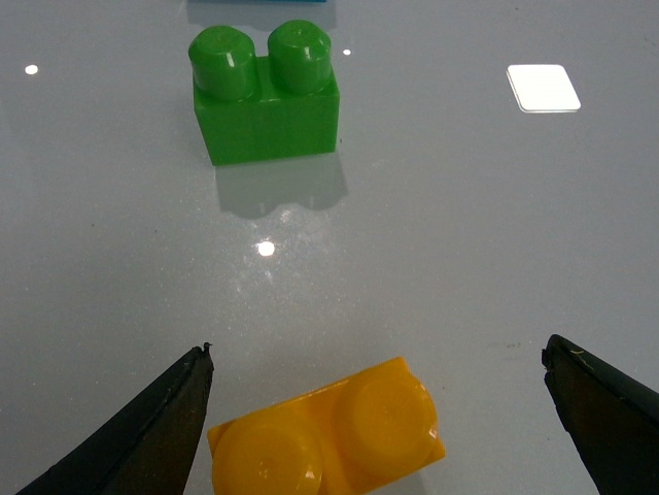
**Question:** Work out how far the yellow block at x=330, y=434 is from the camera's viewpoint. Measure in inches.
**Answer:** 4.2 in

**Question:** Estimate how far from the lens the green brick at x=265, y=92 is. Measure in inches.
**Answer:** 6.9 in

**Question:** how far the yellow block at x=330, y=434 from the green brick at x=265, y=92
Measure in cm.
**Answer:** 13.8 cm

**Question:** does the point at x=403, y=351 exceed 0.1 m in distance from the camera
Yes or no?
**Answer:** yes

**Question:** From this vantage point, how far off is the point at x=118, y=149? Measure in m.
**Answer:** 0.212 m

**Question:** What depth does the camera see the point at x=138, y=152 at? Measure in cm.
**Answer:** 21.2 cm

